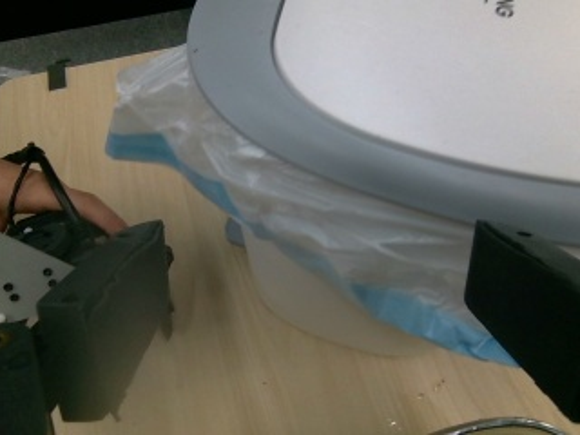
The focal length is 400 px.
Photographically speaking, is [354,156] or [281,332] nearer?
[354,156]

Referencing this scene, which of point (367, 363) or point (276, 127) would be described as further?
point (367, 363)

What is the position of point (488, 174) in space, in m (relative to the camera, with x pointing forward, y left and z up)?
(0.110, -0.055, 0.012)

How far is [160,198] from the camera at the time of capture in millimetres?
397

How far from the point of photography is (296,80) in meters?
0.126

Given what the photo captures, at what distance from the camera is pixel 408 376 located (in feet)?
1.051

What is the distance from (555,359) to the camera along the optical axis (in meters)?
0.072

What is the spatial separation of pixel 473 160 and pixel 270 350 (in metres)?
0.257

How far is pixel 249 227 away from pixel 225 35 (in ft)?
0.240

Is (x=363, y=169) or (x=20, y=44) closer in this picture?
(x=363, y=169)

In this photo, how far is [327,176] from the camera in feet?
0.385

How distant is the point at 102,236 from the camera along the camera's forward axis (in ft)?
0.888

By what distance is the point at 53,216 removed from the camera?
260mm

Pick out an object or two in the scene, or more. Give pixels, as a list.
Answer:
- lid (479, 82)

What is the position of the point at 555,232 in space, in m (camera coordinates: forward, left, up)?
(0.109, -0.073, -0.004)

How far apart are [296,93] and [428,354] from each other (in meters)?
0.280

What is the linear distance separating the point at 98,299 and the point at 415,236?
89 millimetres

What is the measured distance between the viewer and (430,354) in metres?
0.329
